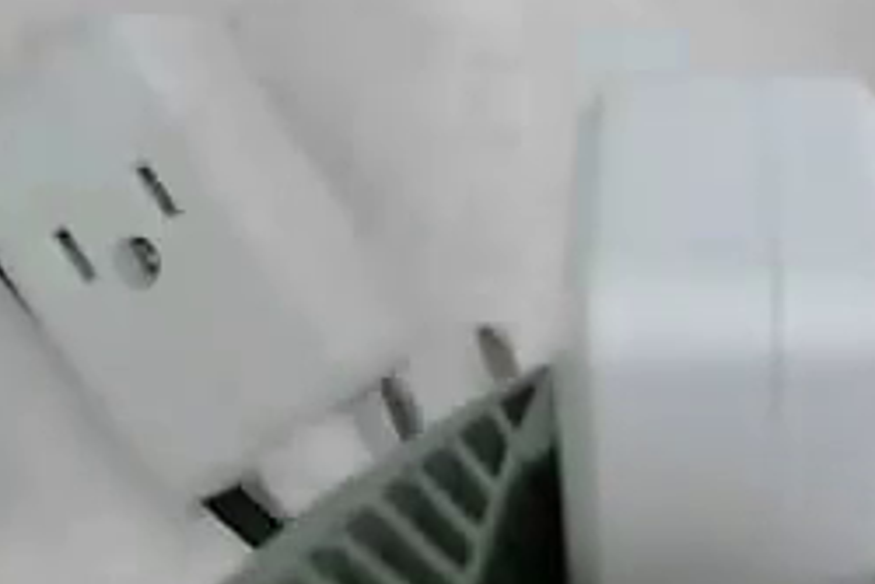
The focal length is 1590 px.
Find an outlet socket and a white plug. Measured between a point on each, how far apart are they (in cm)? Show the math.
Outlet socket: pixel (127, 232), depth ≈ 16.9 cm
White plug: pixel (747, 302), depth ≈ 10.4 cm
Gap in the image plane ≈ 6.2 cm
Depth gap = 16.9 - 10.4 = 6.5 cm
Total distance = √(gap in the image plane² + depth gap²) = √(6.2² + 6.5²) = 9.0 cm
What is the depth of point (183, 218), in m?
0.165
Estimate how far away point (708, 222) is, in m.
0.110
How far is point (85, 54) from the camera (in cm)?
16.5
